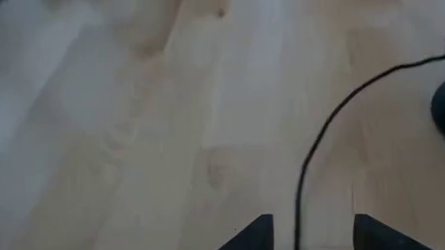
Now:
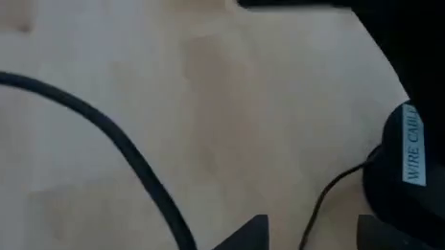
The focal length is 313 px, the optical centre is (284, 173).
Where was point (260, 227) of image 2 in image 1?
on the gripper
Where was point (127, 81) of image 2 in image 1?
[295, 64]
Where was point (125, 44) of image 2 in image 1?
[298, 31]
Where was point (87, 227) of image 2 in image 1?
[241, 186]
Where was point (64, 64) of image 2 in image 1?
[246, 45]
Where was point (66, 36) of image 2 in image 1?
[251, 23]
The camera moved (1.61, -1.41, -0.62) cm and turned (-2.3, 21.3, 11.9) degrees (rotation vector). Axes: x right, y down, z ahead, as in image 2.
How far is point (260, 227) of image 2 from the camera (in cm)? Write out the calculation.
Match in image 1: it moves with the camera, so can't triangulate
Estimated depth ~ 9.2 cm
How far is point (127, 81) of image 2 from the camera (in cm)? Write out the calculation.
Match in image 1: (295, 64)
Lens distortion: small
With the camera's turn undone = (295, 64) rotated by (2.3, -21.3, -11.9) degrees = (147, 54)
Shift in y = 54 - 81 = -27 px
Pixels from centre = 54 - 173 = -119 px
Depth = (focal length * move down - pixels from centre * move ahead) / shift = (313 * (-1.41) - (-119) * (-0.62)) / (-27) = (-441.33 - 73.78) / (-27) = -515.11 / (-27) = 19.1 cm
